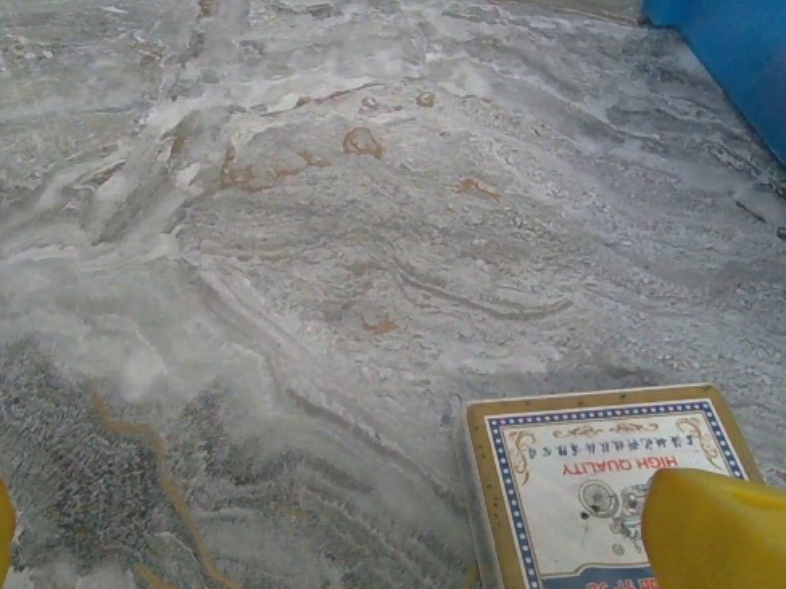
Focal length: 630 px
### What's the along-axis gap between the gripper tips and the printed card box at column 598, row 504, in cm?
3

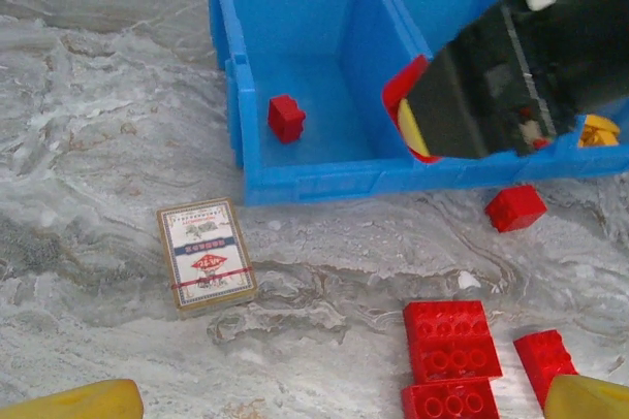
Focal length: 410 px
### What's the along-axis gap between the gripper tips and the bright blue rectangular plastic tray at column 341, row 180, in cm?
25

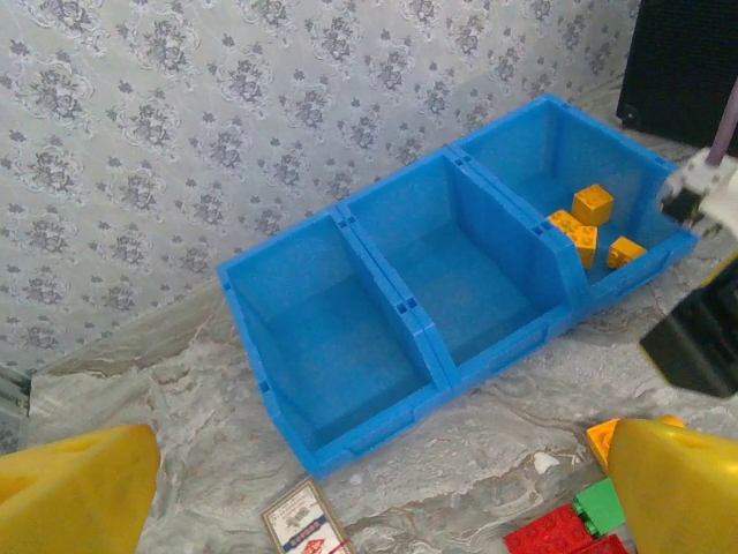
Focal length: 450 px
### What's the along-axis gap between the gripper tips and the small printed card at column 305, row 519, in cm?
21

